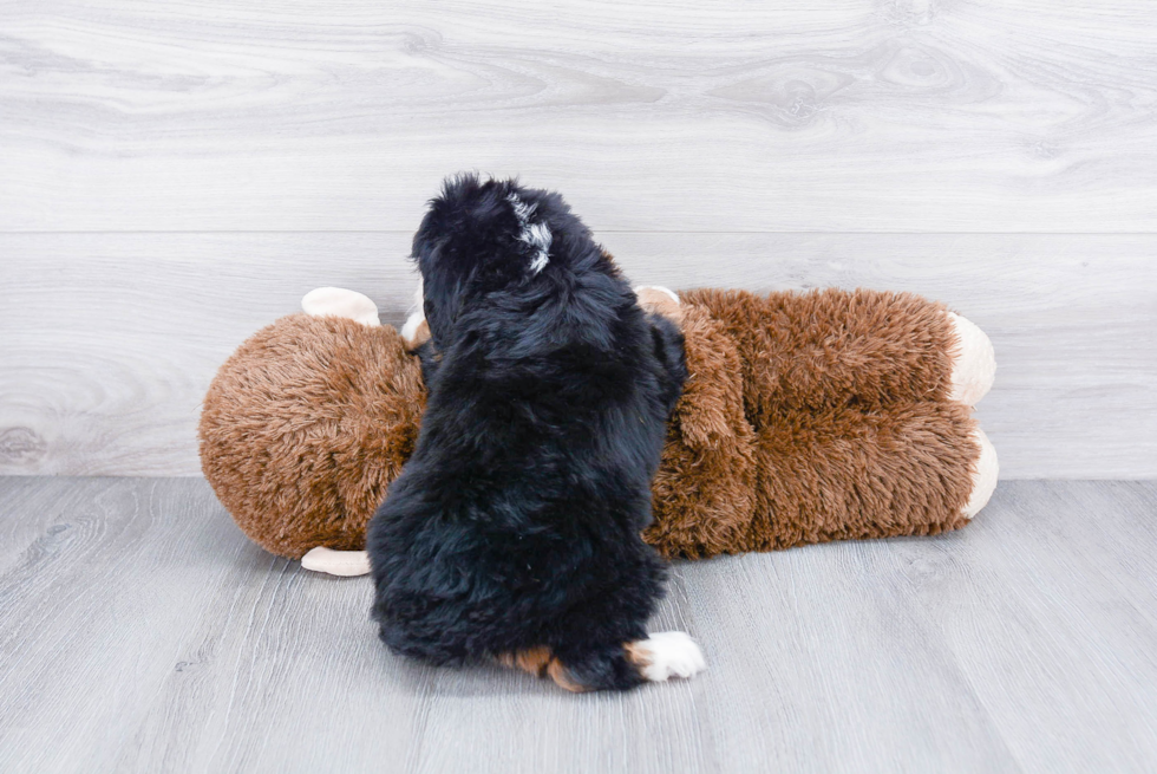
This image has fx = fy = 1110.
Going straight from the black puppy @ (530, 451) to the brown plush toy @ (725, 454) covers 16.2 cm.
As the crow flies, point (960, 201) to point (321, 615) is 53.7 cm.
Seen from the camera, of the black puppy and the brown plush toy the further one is the brown plush toy.
